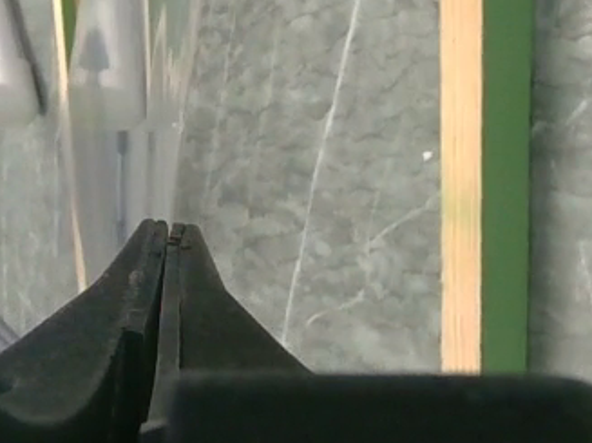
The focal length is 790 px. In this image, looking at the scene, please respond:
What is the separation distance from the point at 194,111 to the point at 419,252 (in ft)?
0.52

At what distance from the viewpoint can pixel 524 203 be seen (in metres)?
0.23

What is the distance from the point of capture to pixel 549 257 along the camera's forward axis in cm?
23.6

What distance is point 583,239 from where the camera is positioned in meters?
0.23

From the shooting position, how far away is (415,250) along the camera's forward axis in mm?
280

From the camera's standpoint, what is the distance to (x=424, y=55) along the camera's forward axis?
0.26 metres

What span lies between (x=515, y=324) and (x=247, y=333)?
0.17 m

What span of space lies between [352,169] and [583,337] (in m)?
0.10

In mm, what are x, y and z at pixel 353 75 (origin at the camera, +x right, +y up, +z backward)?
(20, 54, -286)

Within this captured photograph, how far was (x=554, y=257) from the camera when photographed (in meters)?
0.23

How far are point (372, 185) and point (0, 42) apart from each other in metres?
0.40

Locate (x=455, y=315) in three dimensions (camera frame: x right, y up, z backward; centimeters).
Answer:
(4.5, -2.7, -24.1)

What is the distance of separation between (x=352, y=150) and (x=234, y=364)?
8.60 inches

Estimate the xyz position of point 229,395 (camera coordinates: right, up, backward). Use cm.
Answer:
(-0.3, -0.7, -3.4)

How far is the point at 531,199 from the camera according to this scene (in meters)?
0.24

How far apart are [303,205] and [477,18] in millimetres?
135

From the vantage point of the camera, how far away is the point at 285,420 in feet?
0.11

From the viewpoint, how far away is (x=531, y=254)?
0.24m
